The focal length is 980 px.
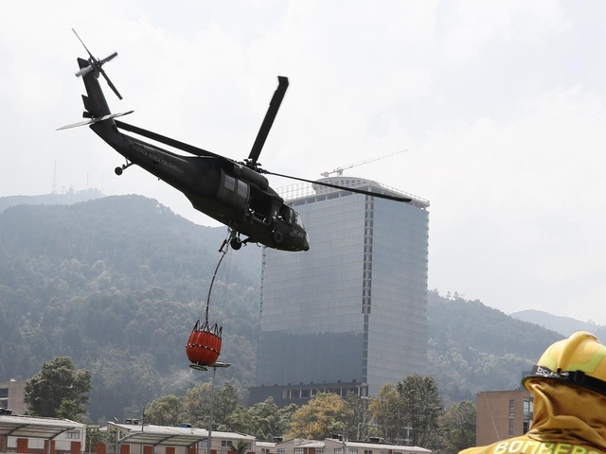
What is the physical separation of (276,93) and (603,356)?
29827mm

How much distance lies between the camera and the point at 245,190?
3459 centimetres

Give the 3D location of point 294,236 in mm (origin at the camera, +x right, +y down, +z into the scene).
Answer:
(-341, 374, 36907)

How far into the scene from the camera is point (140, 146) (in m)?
32.9

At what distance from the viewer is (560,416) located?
645cm

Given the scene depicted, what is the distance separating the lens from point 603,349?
649cm

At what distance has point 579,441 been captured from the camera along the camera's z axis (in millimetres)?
6413

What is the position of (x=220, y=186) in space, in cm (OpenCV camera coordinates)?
(-286, -139, 3382)

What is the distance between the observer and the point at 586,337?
657 centimetres

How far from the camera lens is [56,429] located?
7644cm

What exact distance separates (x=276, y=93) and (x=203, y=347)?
971cm

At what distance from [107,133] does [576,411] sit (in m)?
28.2

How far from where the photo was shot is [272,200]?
35891 mm

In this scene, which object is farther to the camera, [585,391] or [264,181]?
[264,181]

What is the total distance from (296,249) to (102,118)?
9.77 metres

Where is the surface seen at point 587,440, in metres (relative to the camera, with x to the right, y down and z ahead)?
(1.85, 1.39, 6.41)

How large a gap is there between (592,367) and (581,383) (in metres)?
0.12

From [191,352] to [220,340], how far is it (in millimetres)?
1190

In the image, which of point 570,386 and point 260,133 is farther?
point 260,133

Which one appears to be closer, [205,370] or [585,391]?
[585,391]

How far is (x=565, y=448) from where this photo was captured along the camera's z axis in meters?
6.35
